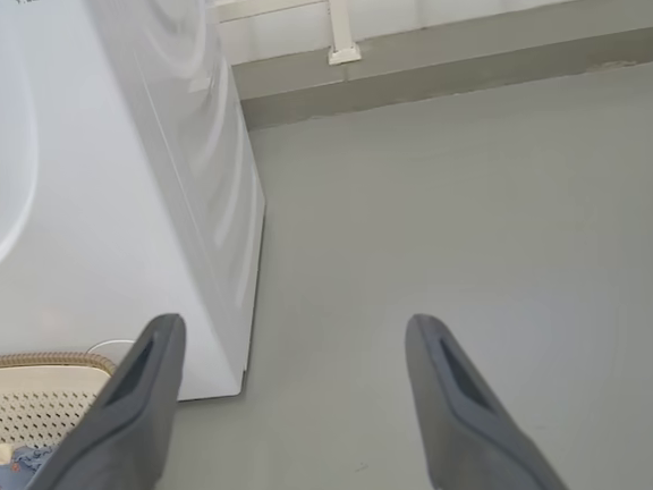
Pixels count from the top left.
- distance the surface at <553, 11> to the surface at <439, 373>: 1.370 m
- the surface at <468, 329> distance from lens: 0.664 m
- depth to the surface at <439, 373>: 0.090 m
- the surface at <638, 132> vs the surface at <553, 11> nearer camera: the surface at <638, 132>
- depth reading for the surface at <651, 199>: 0.799 m
